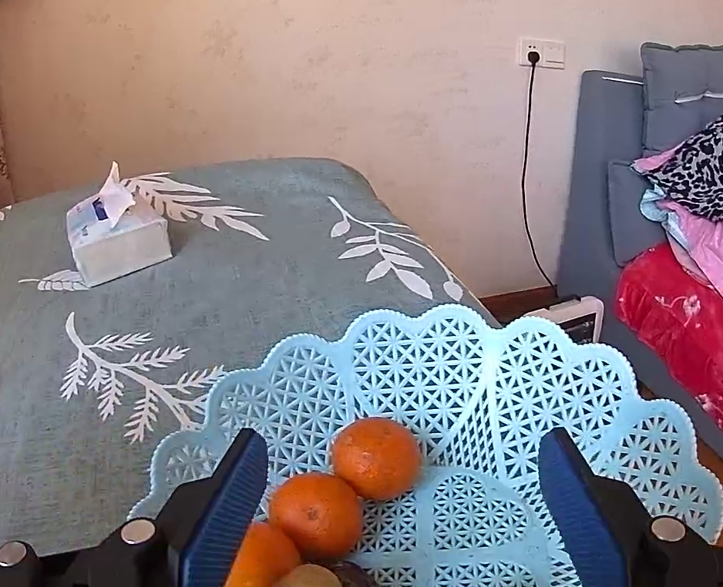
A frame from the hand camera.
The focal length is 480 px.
Find the depth of the point at 549,583.
approx. 0.156 m
Length of the straight line joining the point at 640,572 and the point at 23,419?
approx. 0.337 m
Of the two, the point at 522,394 and the point at 494,239, which is closest to the camera?
the point at 522,394
The point at 170,478 or the point at 23,419, which one's closer?
the point at 170,478
how far away is the point at 640,572 from the camera in this shot
approx. 0.060 m
Distance from the point at 170,478 to the point at 549,583?
approx. 0.162 m
